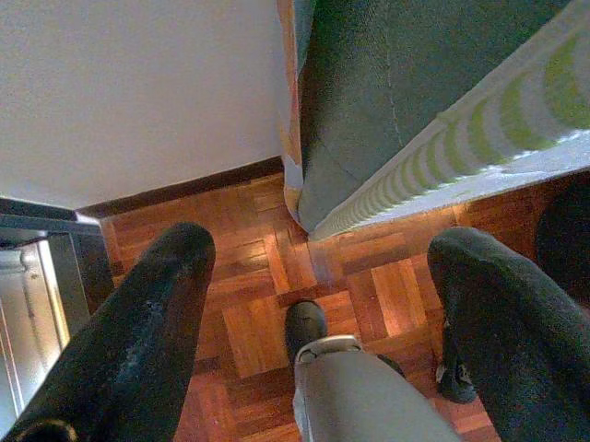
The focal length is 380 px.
The point at (30, 313) sits deeper in the scene than the point at (29, 98), by 0.274 m.
Of the point at (156, 389) and the point at (147, 178), the one sitting further away is the point at (147, 178).
From the camera's viewpoint, the farther of the point at (81, 203) and the point at (19, 339) is the point at (81, 203).
The distance of the point at (30, 313) from the point at (19, 339) is about 0.039 m.
The point at (20, 259) is at a depth of 0.549 m.
Measured point to point, the point at (20, 259) and the point at (81, 203) are 0.116 m apart.
